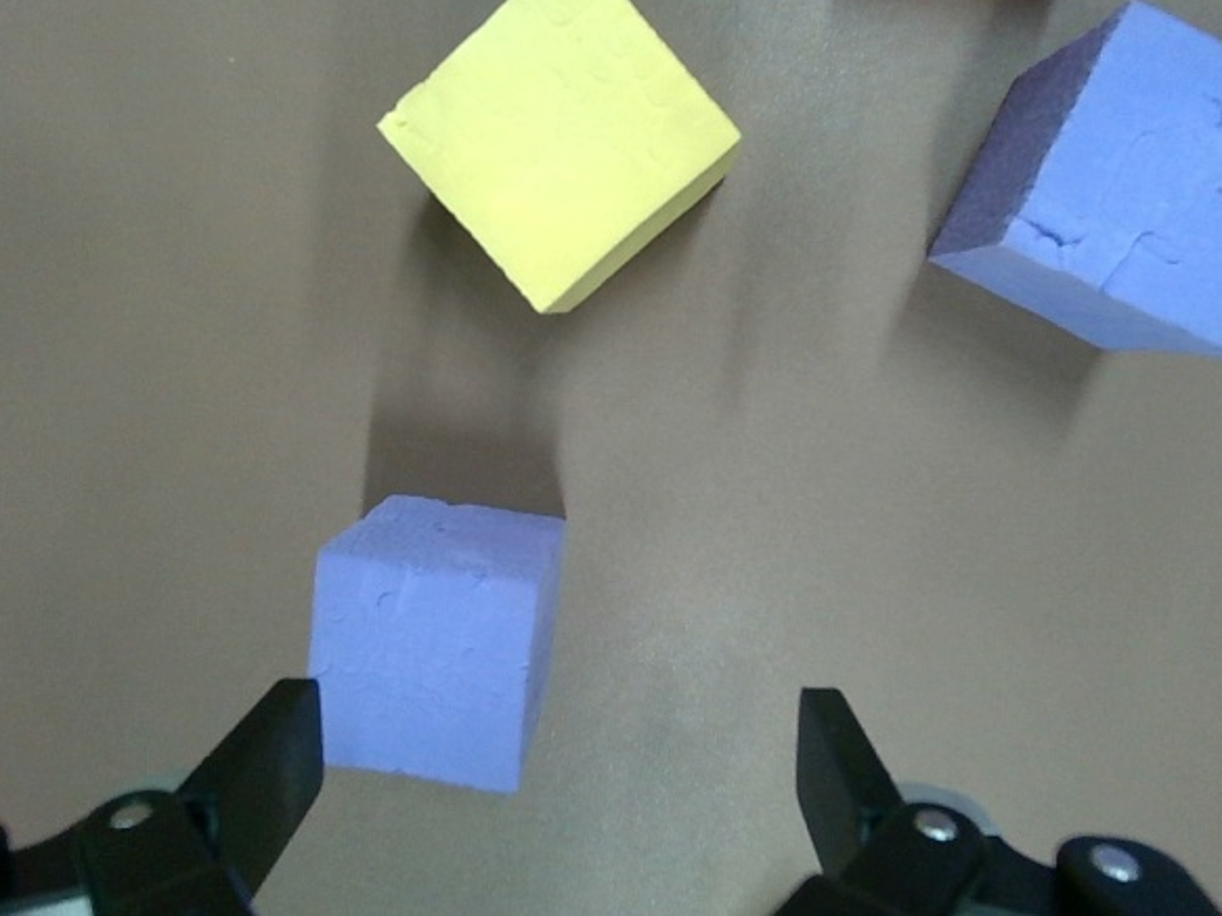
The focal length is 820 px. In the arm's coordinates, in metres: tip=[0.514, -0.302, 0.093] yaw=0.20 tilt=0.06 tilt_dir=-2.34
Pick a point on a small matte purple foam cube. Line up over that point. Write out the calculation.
Small matte purple foam cube: at (434, 602)
Going straight down, the gripper lands at: (596, 575)
Gap right in the image ~ -0.037 m
Gap up in the image ~ 0.012 m (as if seen from straight overhead; perspective puts the point's pixel below the landing spot)
Image right, in the arm's axes = (cos(yaw), sin(yaw)) = (cos(0.20), sin(0.20)) = (0.980, 0.199)
Image up, in the arm's axes = (-sin(yaw), cos(yaw)) = (-0.199, 0.980)
Move = gap right * image right + gap up * image up = -0.037 * (0.980, 0.199) + 0.012 * (-0.199, 0.980) = (-0.039, 0.004) m
Goal = tip + move = (0.514, -0.302) + (-0.039, 0.004) = (0.475, -0.298) m
Distance to move = sqrt((-0.039)**2 + 0.004**2) = 0.039 m
Lined up already (within 0.02 m)? 0.039 >= 0.02, so no
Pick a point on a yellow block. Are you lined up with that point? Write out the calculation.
Yellow block: at (566, 135)
Going straight down, the gripper lands at: (596, 575)
Gap right in the image ~ -0.001 m
Gap up in the image ~ 0.126 m
Image right, in the arm's axes = (cos(yaw), sin(yaw)) = (cos(0.20), sin(0.20)) = (0.980, 0.199)
Image up, in the arm's axes = (-sin(yaw), cos(yaw)) = (-0.199, 0.980)
Move = gap right * image right + gap up * image up = -0.001 * (0.980, 0.199) + 0.126 * (-0.199, 0.980) = (-0.026, 0.123) m
Goal = tip + move = (0.514, -0.302) + (-0.026, 0.123) = (0.488, -0.179) m
Distance to move = sqrt((-0.026)**2 + 0.123**2) = 0.126 m
Lined up (within 0.02 m)? 0.126 >= 0.02, so no
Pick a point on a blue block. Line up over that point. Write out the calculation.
Blue block: at (1116, 208)
Going straight down, the gripper lands at: (596, 575)
Gap right in the image ~ 0.125 m
Gap up in the image ~ 0.106 m
Image right, in the arm's axes = (cos(yaw), sin(yaw)) = (cos(0.20), sin(0.20)) = (0.980, 0.199)
Image up, in the arm's axes = (-sin(yaw), cos(yaw)) = (-0.199, 0.980)
Move = gap right * image right + gap up * image up = 0.125 * (0.980, 0.199) + 0.106 * (-0.199, 0.980) = (0.101, 0.129) m
Goal = tip + move = (0.514, -0.302) + (0.101, 0.129) = (0.615, -0.173) m
Distance to move = sqrt(0.101**2 + 0.129**2) = 0.164 m
Lined up already (within 0.02 m)? 0.164 >= 0.02, so no
